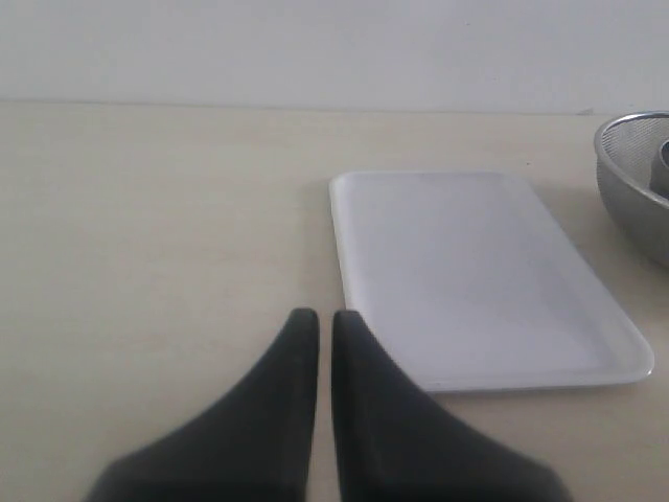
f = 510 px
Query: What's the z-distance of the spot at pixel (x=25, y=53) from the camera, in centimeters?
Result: 59.9 cm
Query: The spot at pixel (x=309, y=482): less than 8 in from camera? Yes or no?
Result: yes
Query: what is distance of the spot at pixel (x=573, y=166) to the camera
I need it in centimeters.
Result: 55.9 cm
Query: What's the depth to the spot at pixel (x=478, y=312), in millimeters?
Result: 369 mm
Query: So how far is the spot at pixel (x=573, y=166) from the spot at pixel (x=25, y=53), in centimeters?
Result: 62.9 cm
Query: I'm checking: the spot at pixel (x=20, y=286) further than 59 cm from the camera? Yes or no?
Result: no
